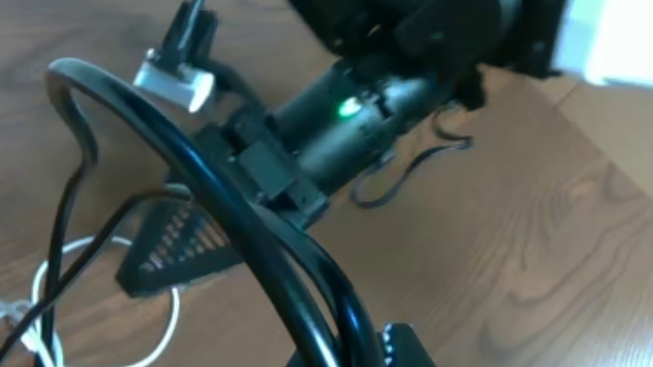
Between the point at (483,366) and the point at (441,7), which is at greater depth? point at (483,366)
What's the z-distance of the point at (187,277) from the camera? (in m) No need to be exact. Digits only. 0.27
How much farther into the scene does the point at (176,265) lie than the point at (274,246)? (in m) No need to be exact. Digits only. 0.19
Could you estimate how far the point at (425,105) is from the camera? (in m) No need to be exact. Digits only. 0.29
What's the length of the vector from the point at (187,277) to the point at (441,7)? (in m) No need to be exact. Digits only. 0.17
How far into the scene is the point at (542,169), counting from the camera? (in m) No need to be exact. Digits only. 0.76
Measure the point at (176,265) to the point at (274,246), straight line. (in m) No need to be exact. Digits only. 0.21
